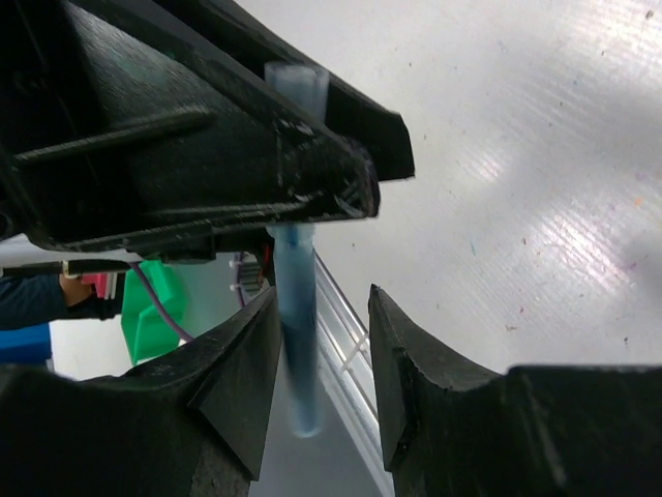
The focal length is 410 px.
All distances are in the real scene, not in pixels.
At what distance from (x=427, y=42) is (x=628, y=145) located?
16.0cm

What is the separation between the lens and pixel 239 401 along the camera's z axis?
8.9 cm

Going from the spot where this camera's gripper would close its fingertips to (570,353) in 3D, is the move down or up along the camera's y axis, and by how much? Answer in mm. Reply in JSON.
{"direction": "down", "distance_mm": 42}

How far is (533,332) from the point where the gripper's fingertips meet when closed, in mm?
160

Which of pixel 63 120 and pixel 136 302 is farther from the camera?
pixel 136 302

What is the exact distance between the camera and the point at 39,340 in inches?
92.83

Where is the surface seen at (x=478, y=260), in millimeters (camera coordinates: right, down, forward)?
(94, 9, 273)

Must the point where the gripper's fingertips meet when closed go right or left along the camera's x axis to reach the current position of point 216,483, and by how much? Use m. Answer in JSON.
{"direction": "left", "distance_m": 0.019}

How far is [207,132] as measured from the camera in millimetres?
83

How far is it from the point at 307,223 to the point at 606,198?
0.638ft

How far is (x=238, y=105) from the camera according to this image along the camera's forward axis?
0.254ft

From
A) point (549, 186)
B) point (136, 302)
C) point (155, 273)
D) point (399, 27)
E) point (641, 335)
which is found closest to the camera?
point (641, 335)

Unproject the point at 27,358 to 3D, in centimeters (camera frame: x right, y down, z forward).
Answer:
(-182.2, 65.4, 234.5)

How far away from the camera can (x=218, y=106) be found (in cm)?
7.9

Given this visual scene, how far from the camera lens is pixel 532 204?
0.242 metres

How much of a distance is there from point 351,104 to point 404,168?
0.018 metres

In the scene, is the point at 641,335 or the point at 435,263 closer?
the point at 641,335

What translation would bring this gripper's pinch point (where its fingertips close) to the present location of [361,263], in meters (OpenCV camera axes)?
(0.025, -0.003, 0.220)

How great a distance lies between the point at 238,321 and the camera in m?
0.108

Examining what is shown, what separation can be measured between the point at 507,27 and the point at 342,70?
16.5cm

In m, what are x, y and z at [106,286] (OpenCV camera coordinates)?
(-0.784, 0.133, 1.355)

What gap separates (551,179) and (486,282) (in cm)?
7.6

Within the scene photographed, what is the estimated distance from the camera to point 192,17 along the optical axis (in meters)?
0.088

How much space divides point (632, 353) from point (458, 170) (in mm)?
148

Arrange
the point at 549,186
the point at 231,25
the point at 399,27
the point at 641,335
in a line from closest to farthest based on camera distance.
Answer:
1. the point at 231,25
2. the point at 641,335
3. the point at 549,186
4. the point at 399,27

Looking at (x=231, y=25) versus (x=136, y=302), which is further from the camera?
(x=136, y=302)

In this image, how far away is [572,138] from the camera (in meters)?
0.223
